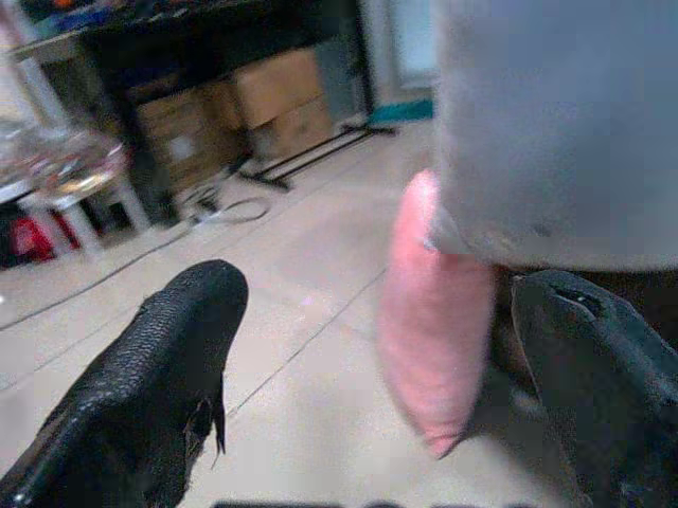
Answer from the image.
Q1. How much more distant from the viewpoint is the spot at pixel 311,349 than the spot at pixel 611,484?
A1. 86.3 cm.

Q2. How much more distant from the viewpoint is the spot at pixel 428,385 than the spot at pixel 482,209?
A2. 24.9 cm.

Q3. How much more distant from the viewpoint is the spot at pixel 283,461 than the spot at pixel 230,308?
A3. 63.0 cm.

